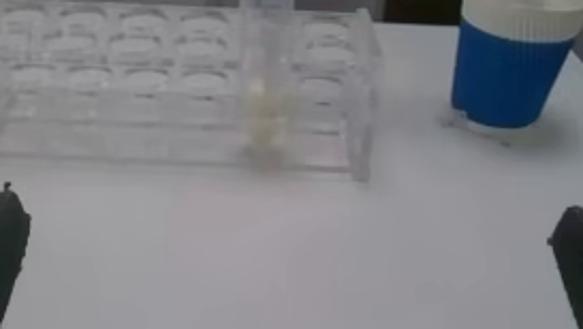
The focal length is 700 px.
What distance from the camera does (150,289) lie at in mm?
327

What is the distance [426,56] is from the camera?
1.899 ft

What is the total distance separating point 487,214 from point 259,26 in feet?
0.54

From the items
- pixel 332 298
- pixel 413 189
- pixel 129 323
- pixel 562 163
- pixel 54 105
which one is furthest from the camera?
pixel 562 163

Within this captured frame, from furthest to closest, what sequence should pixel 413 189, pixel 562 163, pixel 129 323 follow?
pixel 562 163 > pixel 413 189 > pixel 129 323

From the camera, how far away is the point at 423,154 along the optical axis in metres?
0.45

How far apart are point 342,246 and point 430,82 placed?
218mm

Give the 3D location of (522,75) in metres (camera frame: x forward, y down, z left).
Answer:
(0.452, -0.053, -0.141)

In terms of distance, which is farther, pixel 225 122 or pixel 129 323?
pixel 225 122

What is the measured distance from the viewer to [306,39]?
426mm

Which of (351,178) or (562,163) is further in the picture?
(562,163)

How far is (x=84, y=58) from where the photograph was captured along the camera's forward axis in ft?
1.28

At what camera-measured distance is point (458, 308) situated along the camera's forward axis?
335 millimetres

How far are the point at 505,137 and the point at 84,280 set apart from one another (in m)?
0.29

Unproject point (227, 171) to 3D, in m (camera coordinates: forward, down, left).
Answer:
(0.416, 0.005, 0.039)

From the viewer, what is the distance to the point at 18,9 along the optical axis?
429 mm

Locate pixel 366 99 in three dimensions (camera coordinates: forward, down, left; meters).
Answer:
(0.403, -0.035, -0.041)

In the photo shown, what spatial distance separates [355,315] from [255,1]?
0.17 m

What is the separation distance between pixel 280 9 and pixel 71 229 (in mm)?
162

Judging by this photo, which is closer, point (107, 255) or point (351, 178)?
point (107, 255)

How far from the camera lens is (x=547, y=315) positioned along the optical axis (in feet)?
1.10

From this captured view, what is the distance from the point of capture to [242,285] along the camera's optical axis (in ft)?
1.10

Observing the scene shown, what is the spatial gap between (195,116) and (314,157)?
0.265 feet
